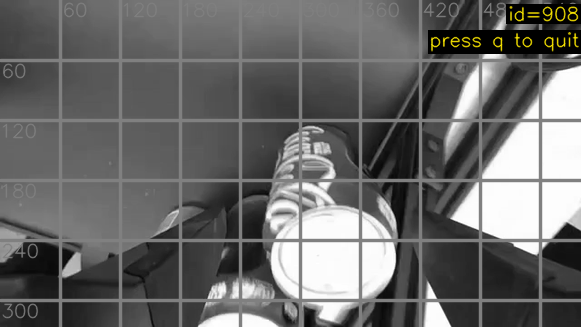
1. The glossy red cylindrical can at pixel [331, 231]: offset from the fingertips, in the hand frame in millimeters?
right 7 millimeters; down 16 millimeters; forward 15 millimeters
